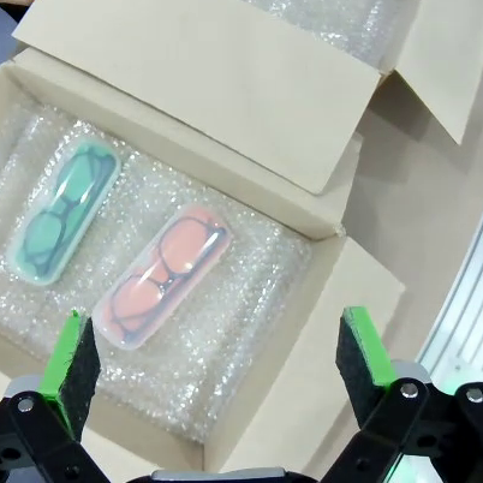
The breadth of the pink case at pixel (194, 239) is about 62 mm.
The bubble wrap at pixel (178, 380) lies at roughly 425 mm from the camera.
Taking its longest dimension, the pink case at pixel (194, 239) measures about 170 mm.
